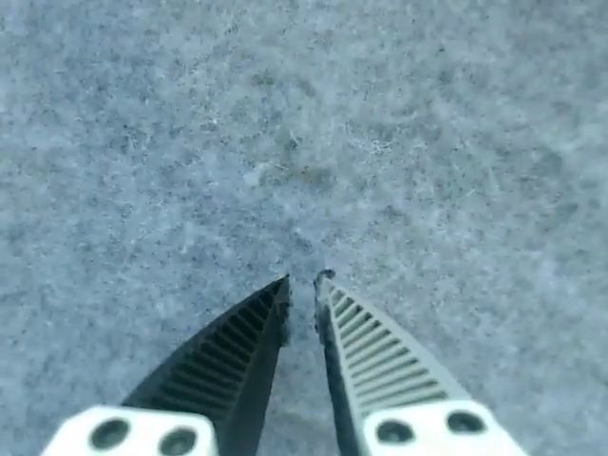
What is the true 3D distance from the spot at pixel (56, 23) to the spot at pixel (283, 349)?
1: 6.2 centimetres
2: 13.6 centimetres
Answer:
2
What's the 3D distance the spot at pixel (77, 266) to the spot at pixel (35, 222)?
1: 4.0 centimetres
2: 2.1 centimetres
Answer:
2
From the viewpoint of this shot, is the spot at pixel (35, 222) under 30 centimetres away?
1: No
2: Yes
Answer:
2
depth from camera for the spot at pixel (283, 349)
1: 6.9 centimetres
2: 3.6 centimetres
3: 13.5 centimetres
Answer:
3
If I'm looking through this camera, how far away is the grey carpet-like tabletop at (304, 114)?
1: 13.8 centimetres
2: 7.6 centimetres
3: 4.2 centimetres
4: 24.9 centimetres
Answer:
1
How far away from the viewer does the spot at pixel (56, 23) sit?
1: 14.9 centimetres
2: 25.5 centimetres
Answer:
1
